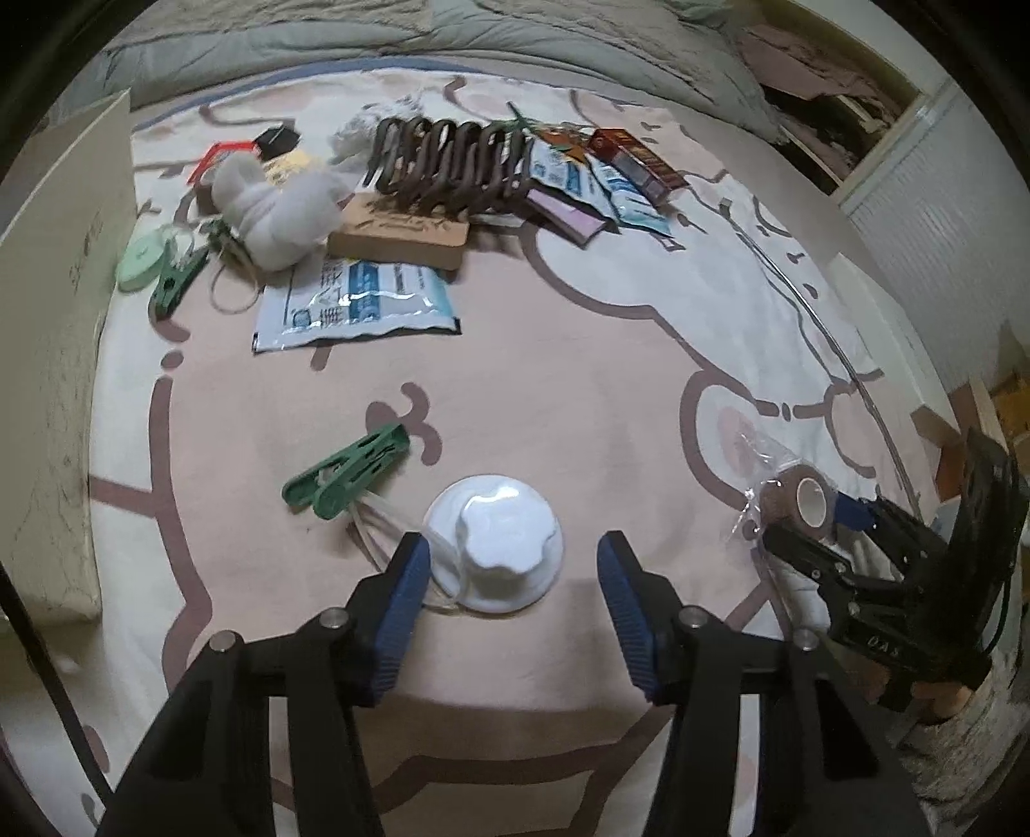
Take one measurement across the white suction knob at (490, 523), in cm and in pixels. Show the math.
Real size ~ 5.3 cm
Opposite edges: (482, 474), (505, 615)
Apparent size = sqrt((505 - 482)**2 + (615 - 474)**2) = 143 px
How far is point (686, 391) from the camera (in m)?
0.208
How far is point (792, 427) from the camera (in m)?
0.231
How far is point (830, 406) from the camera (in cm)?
25.8
